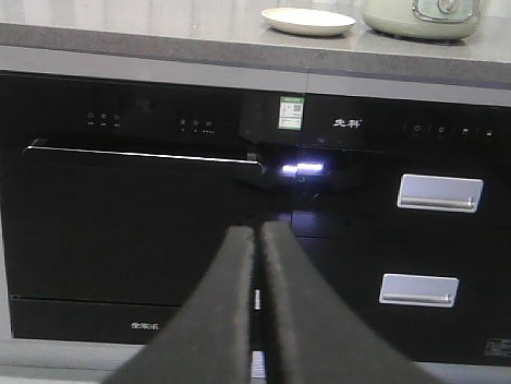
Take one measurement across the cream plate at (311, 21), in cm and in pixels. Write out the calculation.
True size ≈ 17.4 cm
Opposite edges: (264, 17), (351, 26)
Size in pixels = √((351 - 264)² + (26 - 17)²) = 87 px
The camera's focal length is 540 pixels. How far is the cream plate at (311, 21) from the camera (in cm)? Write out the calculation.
Depth = focal length · true size / size in pixels = 540 · 17.4 / 87 = 108.0 cm
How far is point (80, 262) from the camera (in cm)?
113.3
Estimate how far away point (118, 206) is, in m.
1.090
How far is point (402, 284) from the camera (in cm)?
117.7
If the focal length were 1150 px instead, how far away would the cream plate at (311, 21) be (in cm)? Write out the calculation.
Depth = focal length · true size / size in pixels = 1150 · 17.4 / 87 = 230.0 cm
